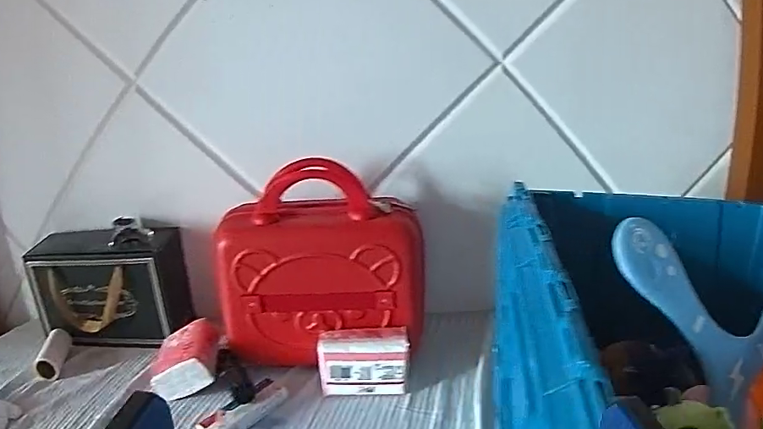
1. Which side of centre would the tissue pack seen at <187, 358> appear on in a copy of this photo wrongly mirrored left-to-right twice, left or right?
left
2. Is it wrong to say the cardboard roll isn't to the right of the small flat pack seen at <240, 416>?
no
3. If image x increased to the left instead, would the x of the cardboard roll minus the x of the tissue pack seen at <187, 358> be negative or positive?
positive
